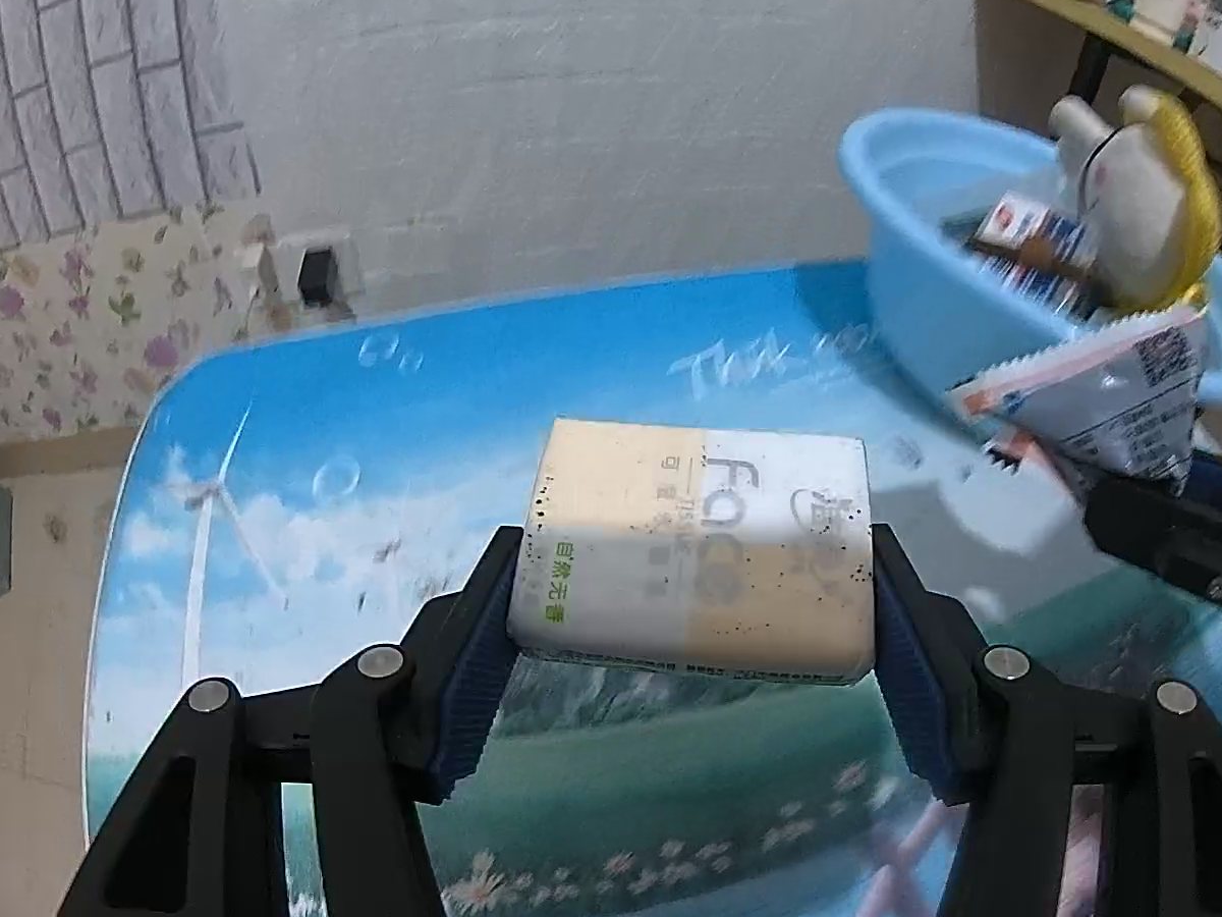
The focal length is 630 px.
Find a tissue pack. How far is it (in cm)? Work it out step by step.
Location: (701, 545)
Endpoints: (527, 539), (872, 564)
Size in pixels = √((872 − 527)² + (564 − 539)²) = 346 px
True size ≈ 6.0 cm
Distance = focal length × true size / size in pixels = 630 × 6.0 / 346 = 10.9 cm
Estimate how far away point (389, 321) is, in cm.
29.9
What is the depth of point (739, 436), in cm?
11.8
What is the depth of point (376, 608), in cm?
18.9
